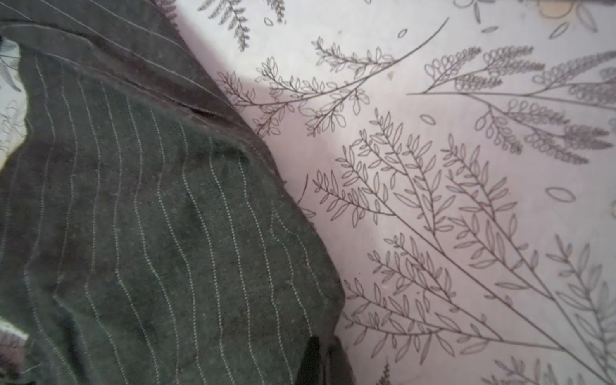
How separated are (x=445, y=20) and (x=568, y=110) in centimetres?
5.1

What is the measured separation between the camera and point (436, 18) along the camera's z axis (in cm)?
10.3

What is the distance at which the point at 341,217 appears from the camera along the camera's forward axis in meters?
0.105

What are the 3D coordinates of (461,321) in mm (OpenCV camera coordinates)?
(51, 40, 89)

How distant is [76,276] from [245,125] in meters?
0.089

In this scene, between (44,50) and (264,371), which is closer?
(264,371)

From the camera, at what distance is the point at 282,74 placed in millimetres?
119

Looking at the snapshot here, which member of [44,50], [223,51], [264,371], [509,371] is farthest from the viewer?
[44,50]

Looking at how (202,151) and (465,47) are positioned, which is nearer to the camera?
(465,47)

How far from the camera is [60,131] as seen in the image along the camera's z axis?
14.5 cm

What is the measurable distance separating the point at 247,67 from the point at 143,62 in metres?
0.049

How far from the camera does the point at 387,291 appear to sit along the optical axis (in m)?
0.097

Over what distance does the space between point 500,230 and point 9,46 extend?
0.268 metres

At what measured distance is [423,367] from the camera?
9.0 centimetres

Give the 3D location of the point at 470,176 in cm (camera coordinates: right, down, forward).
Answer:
(5.6, -0.5, 9.3)

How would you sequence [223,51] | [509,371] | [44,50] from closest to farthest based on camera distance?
[509,371] < [223,51] < [44,50]

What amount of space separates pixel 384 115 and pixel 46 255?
14.9 cm

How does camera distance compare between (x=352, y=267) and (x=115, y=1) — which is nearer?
(x=352, y=267)

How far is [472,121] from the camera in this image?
0.095 meters

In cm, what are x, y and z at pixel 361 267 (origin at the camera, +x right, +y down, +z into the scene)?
(2.0, 2.6, 10.1)

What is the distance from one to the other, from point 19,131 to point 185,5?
11.4 cm

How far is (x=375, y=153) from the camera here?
0.103m

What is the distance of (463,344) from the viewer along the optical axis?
88 millimetres
